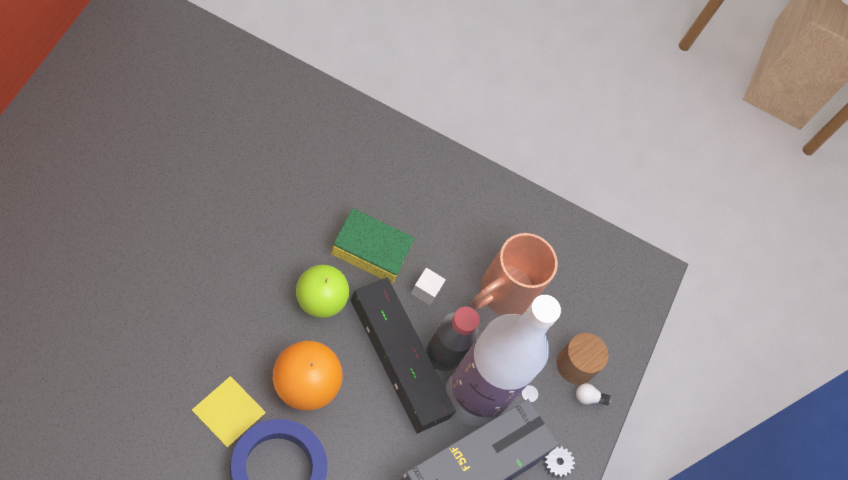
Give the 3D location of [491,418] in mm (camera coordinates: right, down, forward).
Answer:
(81, 213, 1457)

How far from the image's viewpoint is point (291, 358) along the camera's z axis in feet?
4.583

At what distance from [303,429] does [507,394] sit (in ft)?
0.794

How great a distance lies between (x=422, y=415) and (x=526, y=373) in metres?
0.179

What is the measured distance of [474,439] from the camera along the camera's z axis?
4.516 feet

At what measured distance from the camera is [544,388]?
1520 mm

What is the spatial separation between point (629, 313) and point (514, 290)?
0.195 metres

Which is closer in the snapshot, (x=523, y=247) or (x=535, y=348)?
(x=535, y=348)

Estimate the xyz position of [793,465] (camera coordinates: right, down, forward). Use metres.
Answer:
(0.519, 0.317, 1.714)

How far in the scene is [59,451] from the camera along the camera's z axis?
4.490ft

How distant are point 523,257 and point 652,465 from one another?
1.057m

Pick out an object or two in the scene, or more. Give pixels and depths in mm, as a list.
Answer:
- block (428,286): 1514 mm
- gear (563,460): 1473 mm

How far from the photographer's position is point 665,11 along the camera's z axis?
2.941 meters

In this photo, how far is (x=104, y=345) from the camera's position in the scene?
1429mm

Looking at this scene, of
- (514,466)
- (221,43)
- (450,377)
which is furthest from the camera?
(221,43)

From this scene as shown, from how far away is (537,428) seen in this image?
4.585 ft

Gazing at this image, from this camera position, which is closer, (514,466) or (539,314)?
(539,314)

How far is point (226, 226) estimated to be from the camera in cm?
152.2
